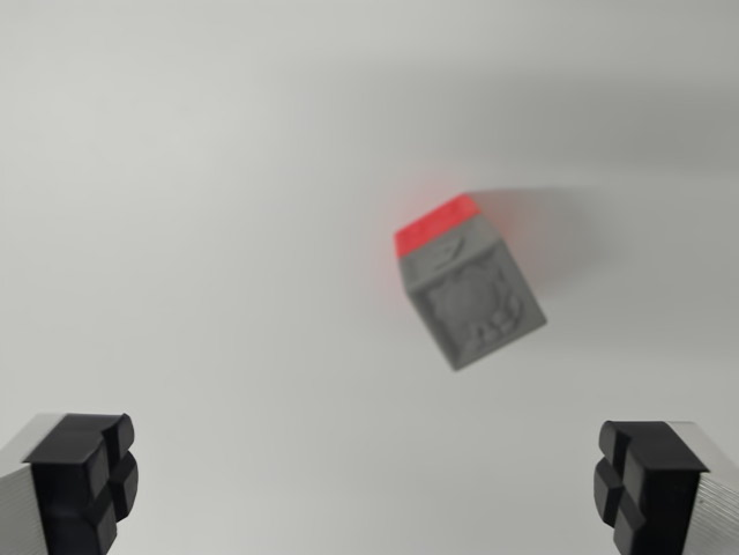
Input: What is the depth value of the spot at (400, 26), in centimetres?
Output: Approximately 34.8 centimetres.
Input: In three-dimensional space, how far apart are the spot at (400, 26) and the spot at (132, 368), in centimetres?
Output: The distance is about 29.2 centimetres.
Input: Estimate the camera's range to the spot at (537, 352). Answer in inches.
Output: It's 16.4 inches away.
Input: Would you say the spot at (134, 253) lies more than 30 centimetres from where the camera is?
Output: yes
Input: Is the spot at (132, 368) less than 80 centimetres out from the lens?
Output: yes
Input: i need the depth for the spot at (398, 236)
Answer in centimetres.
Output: It's roughly 37.7 centimetres from the lens.
